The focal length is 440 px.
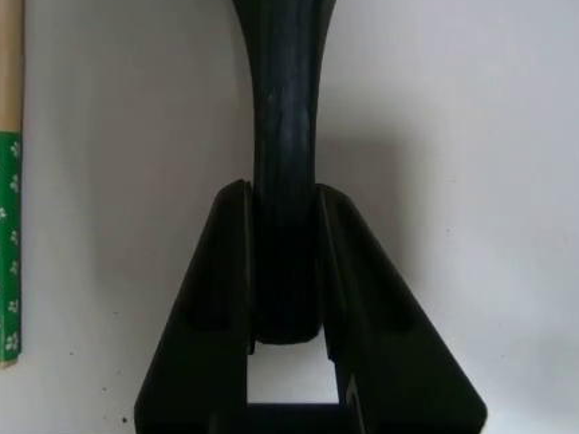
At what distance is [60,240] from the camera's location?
0.148m

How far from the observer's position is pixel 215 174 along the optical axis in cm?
15.0

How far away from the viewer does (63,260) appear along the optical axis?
0.491ft

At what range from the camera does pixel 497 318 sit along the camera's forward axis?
0.525 ft

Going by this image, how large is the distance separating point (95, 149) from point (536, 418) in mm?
186

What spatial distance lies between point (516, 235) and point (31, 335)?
0.586 feet

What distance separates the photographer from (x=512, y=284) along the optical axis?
159 mm

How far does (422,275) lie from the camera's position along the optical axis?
158 millimetres

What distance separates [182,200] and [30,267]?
6.1cm

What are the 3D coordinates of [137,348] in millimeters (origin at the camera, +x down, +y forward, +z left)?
(49, 158, 57)

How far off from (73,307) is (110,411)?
0.044 metres

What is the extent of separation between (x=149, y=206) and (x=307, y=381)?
0.257 feet

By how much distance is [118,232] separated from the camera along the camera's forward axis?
0.493 feet

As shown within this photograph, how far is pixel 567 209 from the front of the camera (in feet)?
0.518

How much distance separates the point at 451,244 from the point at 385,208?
0.088 feet

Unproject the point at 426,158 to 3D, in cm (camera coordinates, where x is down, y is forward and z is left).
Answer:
(-1.9, 14.9, -4.5)

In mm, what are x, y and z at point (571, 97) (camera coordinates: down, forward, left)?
(-39, 149, -92)

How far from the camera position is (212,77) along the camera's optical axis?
0.469ft
